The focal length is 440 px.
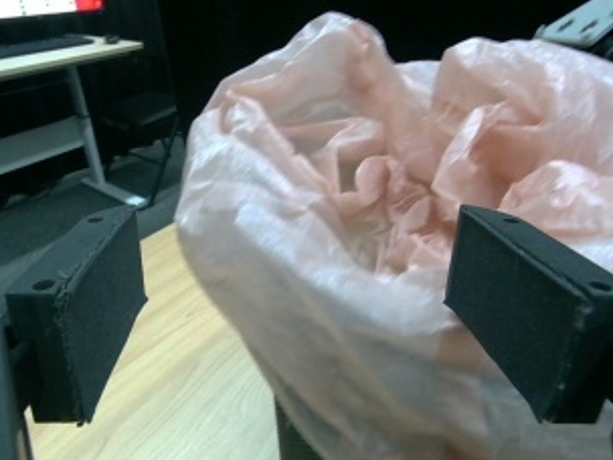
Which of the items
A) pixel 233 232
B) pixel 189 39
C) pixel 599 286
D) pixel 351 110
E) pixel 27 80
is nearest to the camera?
pixel 599 286

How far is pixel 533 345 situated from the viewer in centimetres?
8.5

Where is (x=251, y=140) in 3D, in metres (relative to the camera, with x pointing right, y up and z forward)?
(-0.026, 0.041, 0.201)

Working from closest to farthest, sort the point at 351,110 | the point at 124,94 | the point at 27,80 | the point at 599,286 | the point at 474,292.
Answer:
the point at 599,286 → the point at 474,292 → the point at 351,110 → the point at 27,80 → the point at 124,94

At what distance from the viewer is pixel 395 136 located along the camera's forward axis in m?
0.226

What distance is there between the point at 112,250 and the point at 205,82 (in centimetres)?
146.5

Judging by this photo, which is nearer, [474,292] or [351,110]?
[474,292]

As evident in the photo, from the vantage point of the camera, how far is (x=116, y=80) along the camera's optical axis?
6.832 ft

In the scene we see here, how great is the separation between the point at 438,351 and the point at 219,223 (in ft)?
0.306

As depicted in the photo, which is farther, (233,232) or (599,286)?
(233,232)

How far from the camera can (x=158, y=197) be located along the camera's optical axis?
203.9cm

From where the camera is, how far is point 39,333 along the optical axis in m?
0.066

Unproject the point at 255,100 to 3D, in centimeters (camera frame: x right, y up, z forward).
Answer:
(-2.5, 6.4, 21.5)

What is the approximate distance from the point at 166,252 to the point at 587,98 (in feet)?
1.773

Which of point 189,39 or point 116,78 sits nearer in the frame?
point 189,39

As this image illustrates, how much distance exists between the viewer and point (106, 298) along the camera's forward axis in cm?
8.1

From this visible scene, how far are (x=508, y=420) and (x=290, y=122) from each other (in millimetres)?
156

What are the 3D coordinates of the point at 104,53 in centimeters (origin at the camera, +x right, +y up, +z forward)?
(-75.9, 66.2, 155.9)

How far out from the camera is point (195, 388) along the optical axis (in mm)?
427

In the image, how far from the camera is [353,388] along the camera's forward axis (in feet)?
0.543

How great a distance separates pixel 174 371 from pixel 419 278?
359 mm

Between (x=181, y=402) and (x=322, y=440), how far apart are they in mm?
274

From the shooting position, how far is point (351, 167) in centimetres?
21.9
